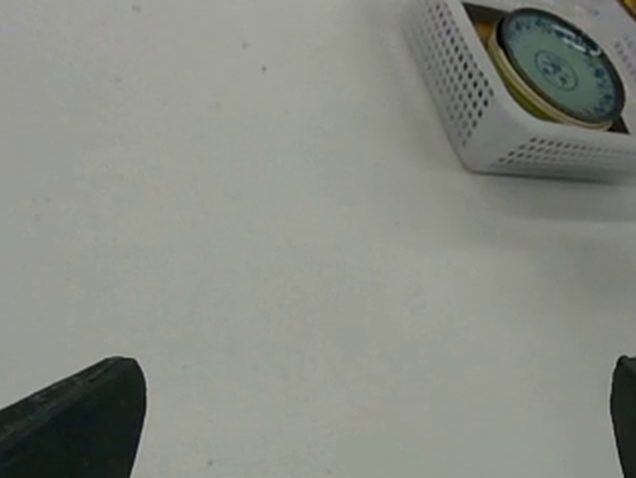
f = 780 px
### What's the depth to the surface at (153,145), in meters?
Around 0.563 meters.

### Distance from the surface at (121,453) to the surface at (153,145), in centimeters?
Around 44.1 centimeters.

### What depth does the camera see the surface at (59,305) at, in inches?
Around 18.2 inches.

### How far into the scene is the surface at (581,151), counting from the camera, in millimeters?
Around 666 millimeters.

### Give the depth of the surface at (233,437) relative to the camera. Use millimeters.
Around 461 millimeters.

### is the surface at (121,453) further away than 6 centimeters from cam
Yes.

